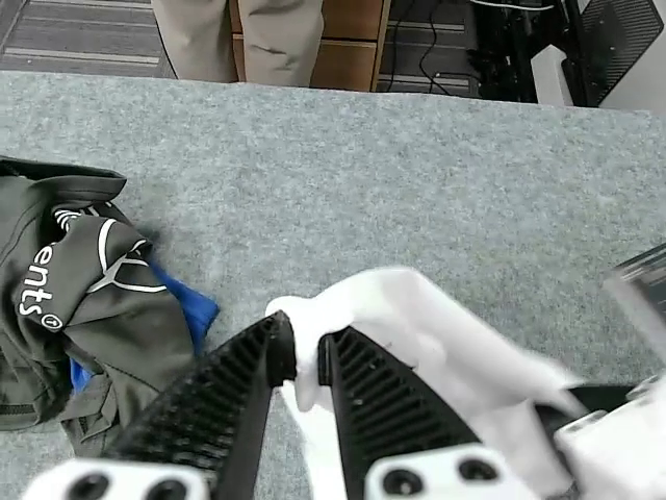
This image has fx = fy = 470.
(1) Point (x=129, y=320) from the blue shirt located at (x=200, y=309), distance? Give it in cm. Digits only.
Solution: 5.9
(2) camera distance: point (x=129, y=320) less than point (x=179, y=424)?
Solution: no
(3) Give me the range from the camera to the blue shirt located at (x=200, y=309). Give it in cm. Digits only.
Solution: 39.7
